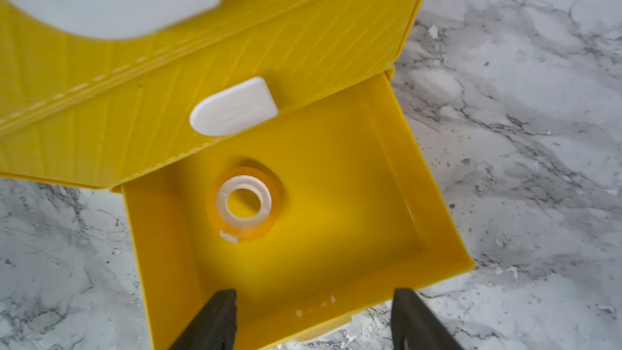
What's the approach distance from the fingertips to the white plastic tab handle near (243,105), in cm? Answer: The forward distance from the fingertips along the approach axis to the white plastic tab handle near (243,105) is 5.3 centimetres.
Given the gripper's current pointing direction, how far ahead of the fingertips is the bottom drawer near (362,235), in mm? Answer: Projected onto the approach axis, the distance from the fingertips to the bottom drawer near (362,235) comes to 102 millimetres.
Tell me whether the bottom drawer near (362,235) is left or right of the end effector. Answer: To bring the tool in line with the bottom drawer near (362,235), nudge it right.
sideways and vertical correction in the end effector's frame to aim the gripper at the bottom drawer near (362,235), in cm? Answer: To line the gripper up with the bottom drawer near (362,235) in its own frame, it should move 4.3 centimetres right and 6.2 centimetres down.
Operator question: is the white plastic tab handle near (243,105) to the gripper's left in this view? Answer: yes
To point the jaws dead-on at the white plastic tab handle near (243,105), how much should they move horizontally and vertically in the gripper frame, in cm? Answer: To center the white plastic tab handle near (243,105) on the tool axis, the gripper moves 2.8 centimetres left and 5.1 centimetres up.
